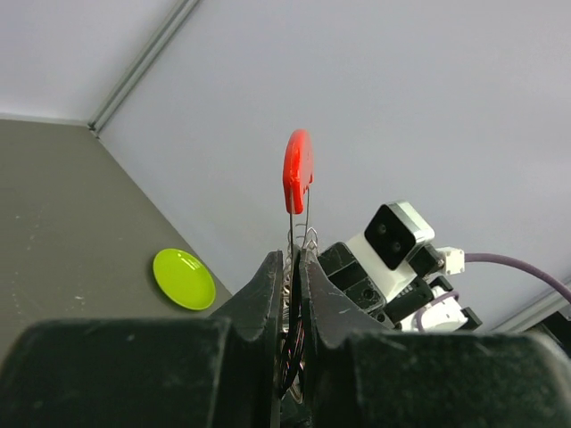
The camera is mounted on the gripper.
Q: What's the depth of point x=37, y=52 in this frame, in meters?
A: Approx. 0.647 m
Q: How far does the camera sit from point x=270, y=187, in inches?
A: Approx. 32.6 in
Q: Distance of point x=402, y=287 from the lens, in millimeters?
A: Approx. 273 mm
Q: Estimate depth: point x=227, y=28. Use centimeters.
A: Approx. 79.5 cm
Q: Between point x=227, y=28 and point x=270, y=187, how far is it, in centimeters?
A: Approx. 37.7 cm
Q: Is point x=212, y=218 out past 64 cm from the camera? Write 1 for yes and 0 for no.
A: 1
